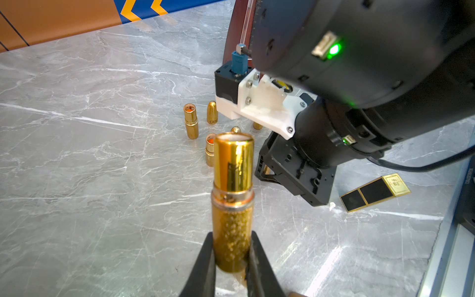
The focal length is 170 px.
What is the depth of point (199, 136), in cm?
27.6
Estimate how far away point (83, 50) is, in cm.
35.3
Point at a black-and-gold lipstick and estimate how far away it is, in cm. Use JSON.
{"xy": [375, 191], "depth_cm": 19.7}
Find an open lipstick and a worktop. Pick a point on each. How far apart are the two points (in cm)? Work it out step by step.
Open lipstick: at (191, 121), depth ≈ 23.7 cm
Worktop: at (89, 180), depth ≈ 22.2 cm
Offset across the image ≈ 15.1 cm
Depth offset = 23.7 − 22.2 = 1.5 cm
Straight-line distance = √(offset across the image² + depth offset²) = √(15.1² + 1.5²) = 15.2 cm
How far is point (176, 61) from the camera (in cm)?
36.6
